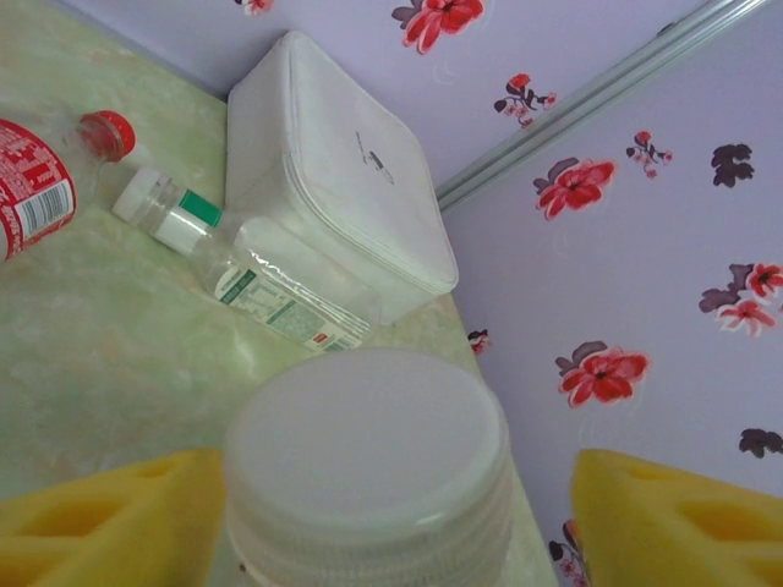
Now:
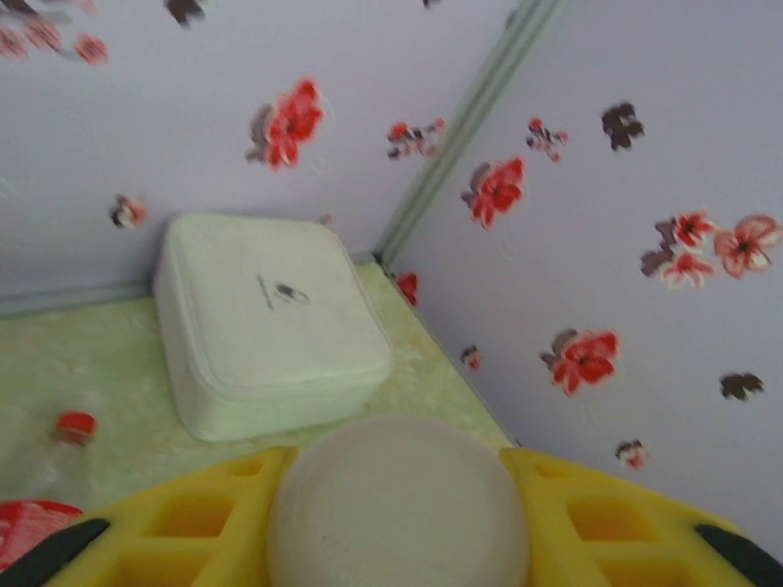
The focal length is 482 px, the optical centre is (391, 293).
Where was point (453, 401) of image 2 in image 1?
[462, 367]
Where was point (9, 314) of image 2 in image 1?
[75, 17]
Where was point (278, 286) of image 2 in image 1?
[370, 151]
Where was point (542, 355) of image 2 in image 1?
[559, 359]
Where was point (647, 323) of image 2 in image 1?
[686, 357]
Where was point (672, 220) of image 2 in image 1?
[749, 266]
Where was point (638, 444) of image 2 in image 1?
hidden
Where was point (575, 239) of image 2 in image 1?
[641, 256]
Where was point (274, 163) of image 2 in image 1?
[410, 38]
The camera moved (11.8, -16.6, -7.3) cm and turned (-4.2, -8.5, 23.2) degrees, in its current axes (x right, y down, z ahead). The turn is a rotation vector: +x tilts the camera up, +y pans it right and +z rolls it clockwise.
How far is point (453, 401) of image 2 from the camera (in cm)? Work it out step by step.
Match in image 1: (462, 367)
Lens distortion: small
Without the rotation = (462, 367) rotated by (4.2, 8.5, -23.2) degrees = (552, 285)
Shift in y = 285 − 401 = -116 px
Pixels from centre = 285 − 293 = -8 px
Depth = (focal length × move down − pixels from centre × move ahead) / shift = (482 × (-16.6) − (-8) × (-7.3)) / (-116) = (-8001.2 − 58.4) / (-116) = -8059.6 / (-116) = 69.5 cm
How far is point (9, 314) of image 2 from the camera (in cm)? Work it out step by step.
Match in image 1: (75, 17)
Lens distortion: small
Without the rotation = (75, 17) rotated by (4.2, 8.5, -23.2) degrees = (77, 125)
Shift in y = 125 − 314 = -189 px
Pixels from centre = 125 − 293 = -168 px
Depth = (focal length × move down − pixels from centre × move ahead) / shift = (482 × (-16.6) − (-168) × (-7.3)) / (-189) = (-8001.2 − 1226.4) / (-189) = -9227.6 / (-189) = 48.8 cm
